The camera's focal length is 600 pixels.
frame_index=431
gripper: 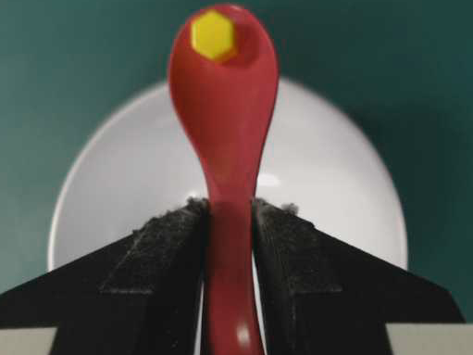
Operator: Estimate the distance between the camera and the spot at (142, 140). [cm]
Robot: The range from the camera to the spot at (142, 140) is 28.1 cm.
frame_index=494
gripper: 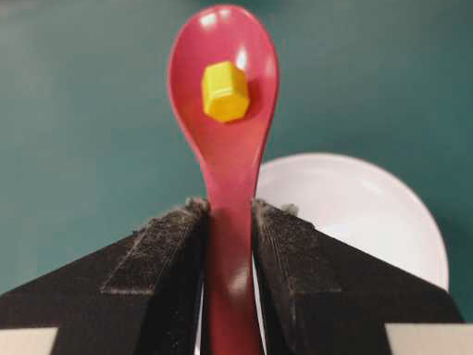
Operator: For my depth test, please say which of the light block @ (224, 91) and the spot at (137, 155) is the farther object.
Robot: Between the spot at (137, 155) and the light block @ (224, 91), the one that lies farther from the camera is the spot at (137, 155).
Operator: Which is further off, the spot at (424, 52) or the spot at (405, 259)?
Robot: Given the spot at (424, 52) and the spot at (405, 259), the farther one from the lens is the spot at (424, 52).
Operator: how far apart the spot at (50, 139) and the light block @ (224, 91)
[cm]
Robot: Straight-line distance, the spot at (50, 139) to the light block @ (224, 91): 38.9 cm.
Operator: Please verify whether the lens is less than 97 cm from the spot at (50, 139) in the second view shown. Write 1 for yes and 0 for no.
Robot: 1
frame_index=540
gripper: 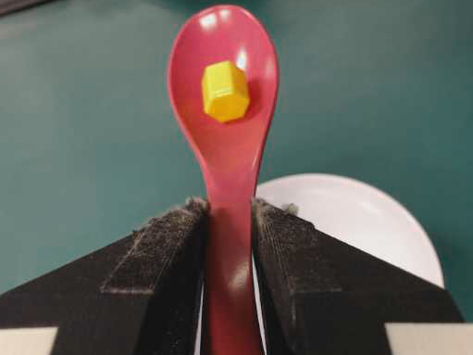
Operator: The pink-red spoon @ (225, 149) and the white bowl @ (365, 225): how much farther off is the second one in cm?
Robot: The white bowl @ (365, 225) is more remote from the camera than the pink-red spoon @ (225, 149) by 21.3 cm.
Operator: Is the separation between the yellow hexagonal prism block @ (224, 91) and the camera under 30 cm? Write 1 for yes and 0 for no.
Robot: 1
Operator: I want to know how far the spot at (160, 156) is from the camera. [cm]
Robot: Measured from the camera, the spot at (160, 156) is 50.2 cm away.
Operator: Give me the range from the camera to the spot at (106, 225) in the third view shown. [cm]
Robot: Measured from the camera, the spot at (106, 225) in the third view shown is 47.7 cm away.
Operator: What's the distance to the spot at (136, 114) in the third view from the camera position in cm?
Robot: The spot at (136, 114) in the third view lies at roughly 53.4 cm from the camera.
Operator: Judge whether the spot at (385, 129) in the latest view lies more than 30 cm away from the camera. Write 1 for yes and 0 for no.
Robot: 1
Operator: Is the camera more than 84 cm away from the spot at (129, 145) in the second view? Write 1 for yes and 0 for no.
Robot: 0
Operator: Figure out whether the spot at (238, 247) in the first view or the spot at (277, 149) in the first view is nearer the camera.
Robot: The nearer to the camera, of the spot at (277, 149) in the first view and the spot at (238, 247) in the first view, is the spot at (238, 247) in the first view.
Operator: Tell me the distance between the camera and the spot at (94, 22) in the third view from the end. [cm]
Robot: As far as I can tell, the spot at (94, 22) in the third view from the end is 34.7 cm from the camera.
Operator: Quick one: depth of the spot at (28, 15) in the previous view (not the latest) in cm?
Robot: The camera is separated from the spot at (28, 15) in the previous view (not the latest) by 62.1 cm.
